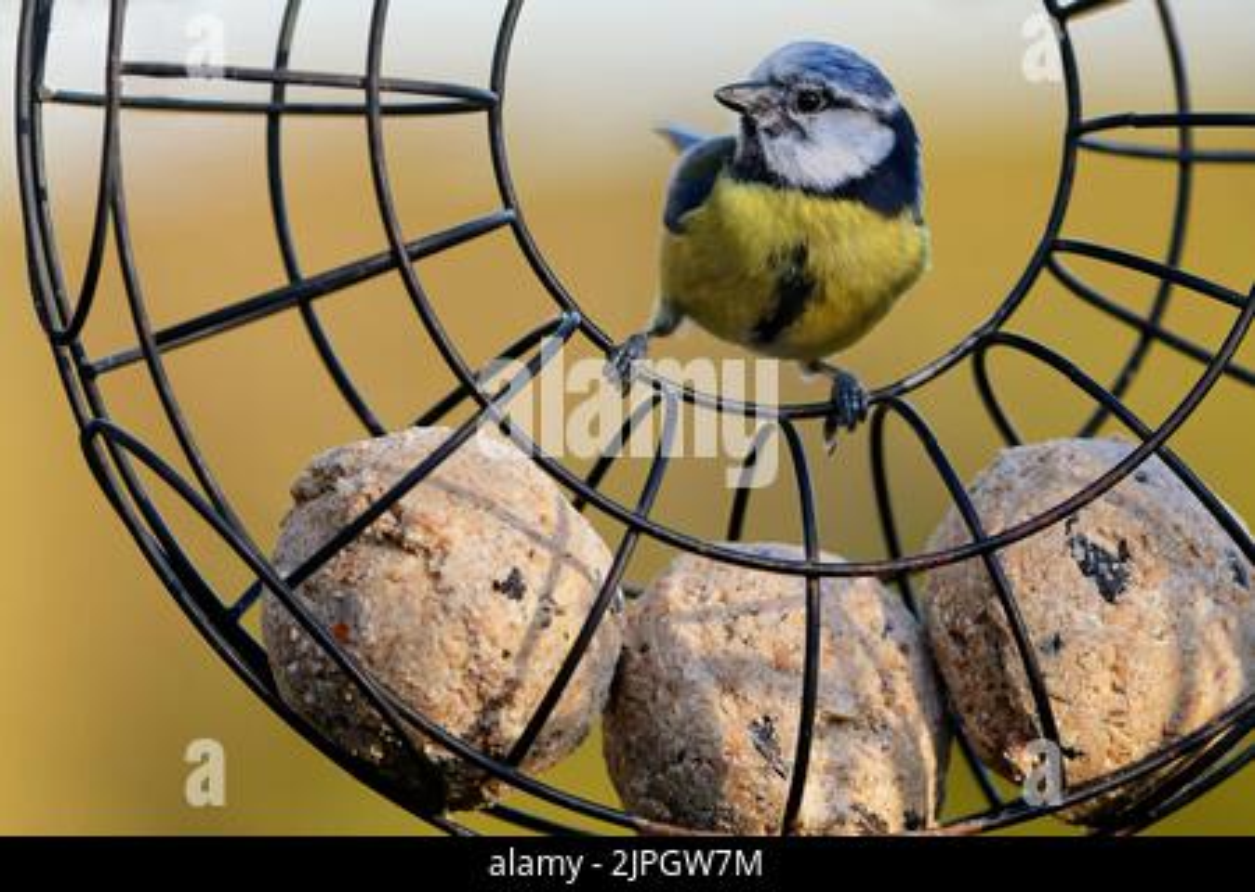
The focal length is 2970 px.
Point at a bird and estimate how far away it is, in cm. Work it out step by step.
Position in the image: (793, 221)
Edge pixels: (748, 349), (852, 51)
Apparent size = √((852 − 748)² + (349 − 51)²) = 316 px
Real size ≈ 6.0 cm
Depth = focal length × real size ÷ apparent size = 2970 × 6.0 ÷ 316 = 56.4 cm
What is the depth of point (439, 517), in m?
0.470
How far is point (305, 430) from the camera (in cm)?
75.6
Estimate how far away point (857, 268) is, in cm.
56.6
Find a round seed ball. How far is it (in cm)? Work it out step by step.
Position in the image: (444, 606)
Edge pixels: (327, 455), (561, 756)
Apparent size = √((561 − 327)² + (756 − 455)²) = 381 px
Real size ≈ 6.0 cm
Depth = focal length × real size ÷ apparent size = 2970 × 6.0 ÷ 381 = 46.8 cm
